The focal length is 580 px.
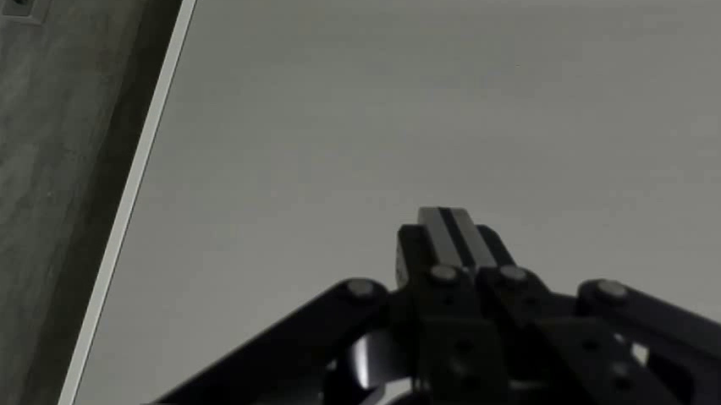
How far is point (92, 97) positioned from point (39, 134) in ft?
0.477

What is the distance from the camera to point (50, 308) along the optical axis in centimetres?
106.3

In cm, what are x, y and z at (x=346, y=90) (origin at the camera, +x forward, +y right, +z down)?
(53.1, -1.3, -10.4)

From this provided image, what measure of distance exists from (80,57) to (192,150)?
27.35 inches

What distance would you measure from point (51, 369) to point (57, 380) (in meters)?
0.024

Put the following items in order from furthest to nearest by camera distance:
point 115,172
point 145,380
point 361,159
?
point 115,172
point 145,380
point 361,159

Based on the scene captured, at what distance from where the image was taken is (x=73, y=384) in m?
0.649

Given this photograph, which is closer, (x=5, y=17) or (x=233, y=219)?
(x=233, y=219)

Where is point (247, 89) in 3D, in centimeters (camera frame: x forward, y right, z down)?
(61.2, -12.2, -12.2)

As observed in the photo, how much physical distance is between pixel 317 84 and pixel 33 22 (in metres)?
0.987

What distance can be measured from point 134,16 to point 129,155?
292 mm

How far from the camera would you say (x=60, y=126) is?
113.9 cm

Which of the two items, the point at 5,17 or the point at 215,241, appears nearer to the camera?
the point at 215,241

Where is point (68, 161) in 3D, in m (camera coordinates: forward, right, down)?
(1.115, -0.579, -0.082)

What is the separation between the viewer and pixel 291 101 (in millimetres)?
570

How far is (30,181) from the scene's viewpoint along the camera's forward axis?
1.136 m

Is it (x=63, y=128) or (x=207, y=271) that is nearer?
(x=207, y=271)

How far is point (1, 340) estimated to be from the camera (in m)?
1.084

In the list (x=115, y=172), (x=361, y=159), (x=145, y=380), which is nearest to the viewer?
(x=361, y=159)

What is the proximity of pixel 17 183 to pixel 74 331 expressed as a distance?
0.344 metres

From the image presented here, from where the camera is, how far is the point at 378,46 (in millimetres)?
522

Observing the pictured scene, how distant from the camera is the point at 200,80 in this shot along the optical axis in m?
0.657

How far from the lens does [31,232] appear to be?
110.9 centimetres
